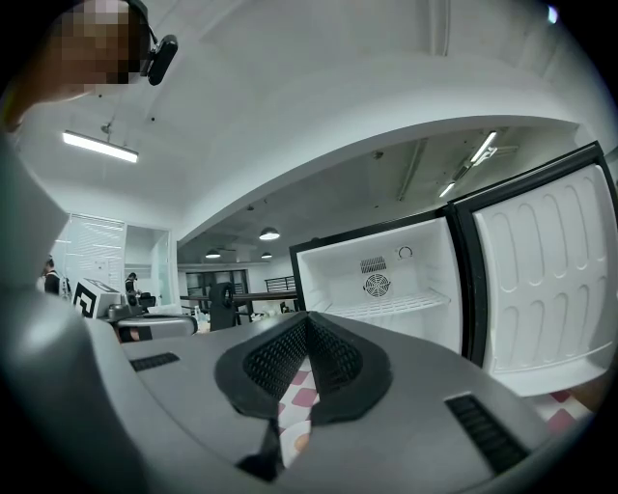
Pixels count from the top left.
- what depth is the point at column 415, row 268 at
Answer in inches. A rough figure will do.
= 17
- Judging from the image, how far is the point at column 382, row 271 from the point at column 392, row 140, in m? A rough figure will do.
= 1.32
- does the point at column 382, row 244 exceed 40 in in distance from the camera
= no
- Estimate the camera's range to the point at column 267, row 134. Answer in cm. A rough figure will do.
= 157
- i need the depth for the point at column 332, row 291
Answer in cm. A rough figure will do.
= 54
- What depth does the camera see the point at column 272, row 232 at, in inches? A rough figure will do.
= 138
